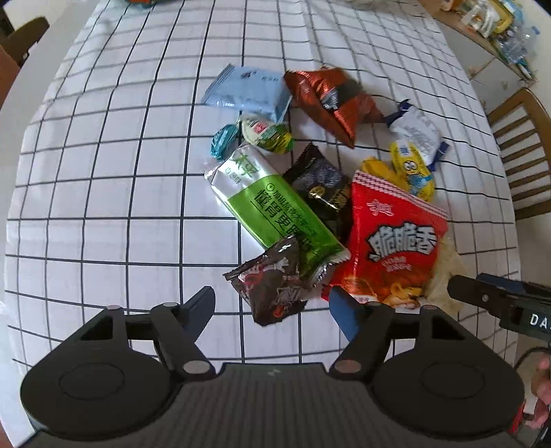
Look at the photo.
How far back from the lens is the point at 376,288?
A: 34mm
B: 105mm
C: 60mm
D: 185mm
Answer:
D
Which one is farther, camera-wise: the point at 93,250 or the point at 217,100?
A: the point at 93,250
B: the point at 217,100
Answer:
B
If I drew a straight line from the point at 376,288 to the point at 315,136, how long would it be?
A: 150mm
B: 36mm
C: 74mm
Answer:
A
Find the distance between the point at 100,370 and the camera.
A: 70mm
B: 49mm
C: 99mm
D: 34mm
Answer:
B
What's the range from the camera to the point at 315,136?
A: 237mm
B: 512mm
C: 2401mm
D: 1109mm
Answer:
A
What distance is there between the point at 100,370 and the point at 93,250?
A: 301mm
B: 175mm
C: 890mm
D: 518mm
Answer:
B
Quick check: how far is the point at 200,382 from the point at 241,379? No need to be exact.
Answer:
10mm.
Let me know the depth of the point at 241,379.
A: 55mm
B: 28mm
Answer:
A
